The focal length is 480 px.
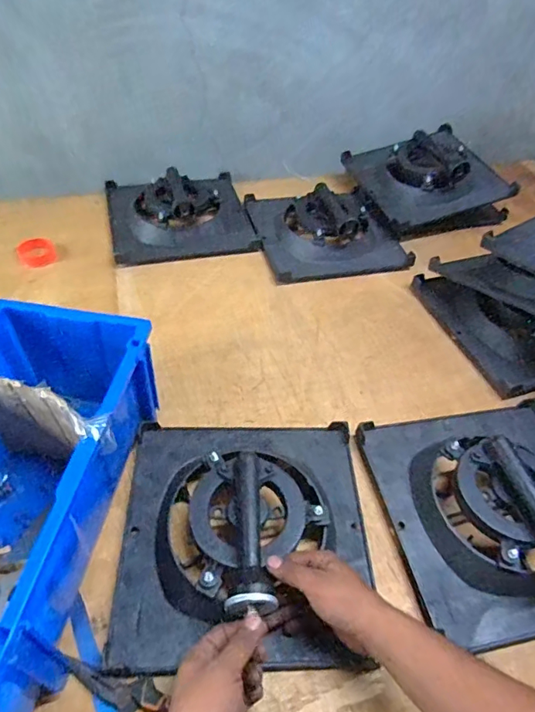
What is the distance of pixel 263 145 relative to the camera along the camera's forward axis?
45.14 inches

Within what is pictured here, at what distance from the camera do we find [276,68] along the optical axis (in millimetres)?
1044

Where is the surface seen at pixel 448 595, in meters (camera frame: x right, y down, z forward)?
(0.211, 0.279, 0.561)

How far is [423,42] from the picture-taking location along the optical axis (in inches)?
41.46

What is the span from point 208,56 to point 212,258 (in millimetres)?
412

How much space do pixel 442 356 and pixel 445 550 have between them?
364 mm

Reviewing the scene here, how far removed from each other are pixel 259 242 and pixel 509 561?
2.368ft

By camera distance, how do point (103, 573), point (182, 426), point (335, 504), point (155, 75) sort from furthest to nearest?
point (155, 75), point (182, 426), point (335, 504), point (103, 573)

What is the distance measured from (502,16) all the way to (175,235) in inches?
34.07

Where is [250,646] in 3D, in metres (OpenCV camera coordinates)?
(-0.015, 0.261, 0.432)

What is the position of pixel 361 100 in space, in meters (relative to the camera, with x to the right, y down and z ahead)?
(0.218, -0.595, 1.116)

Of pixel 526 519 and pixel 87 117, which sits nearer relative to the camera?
pixel 526 519

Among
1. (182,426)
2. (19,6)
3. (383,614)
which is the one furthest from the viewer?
(19,6)

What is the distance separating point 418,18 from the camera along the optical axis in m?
1.015

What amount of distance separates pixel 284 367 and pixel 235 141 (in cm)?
61.8

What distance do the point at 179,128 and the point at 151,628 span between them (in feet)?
3.150

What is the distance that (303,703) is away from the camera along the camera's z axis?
49.0cm

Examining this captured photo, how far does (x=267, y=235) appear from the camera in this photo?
102.1 centimetres

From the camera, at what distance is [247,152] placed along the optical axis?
114.6cm

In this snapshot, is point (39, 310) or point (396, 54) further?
point (396, 54)

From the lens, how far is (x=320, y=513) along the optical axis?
56.8 cm

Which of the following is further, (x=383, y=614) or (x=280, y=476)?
(x=280, y=476)

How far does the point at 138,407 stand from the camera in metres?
0.634
